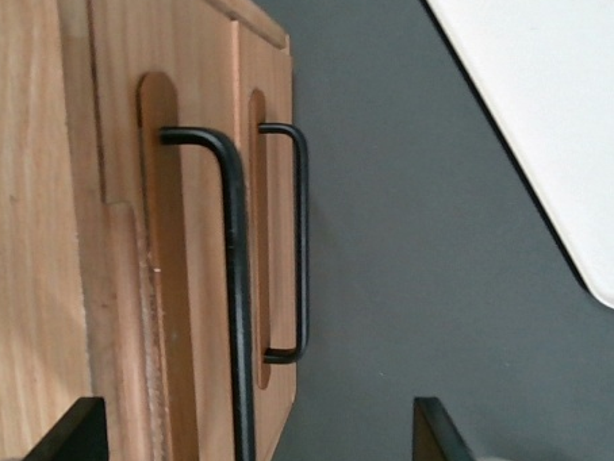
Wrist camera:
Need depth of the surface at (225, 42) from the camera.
I'd say 29.2 centimetres.
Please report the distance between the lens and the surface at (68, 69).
About 14.9 centimetres from the camera.
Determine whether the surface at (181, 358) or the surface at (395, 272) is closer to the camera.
Closer: the surface at (181, 358)
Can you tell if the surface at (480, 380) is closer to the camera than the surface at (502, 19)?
no
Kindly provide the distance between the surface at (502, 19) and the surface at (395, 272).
It's about 23.1 centimetres.
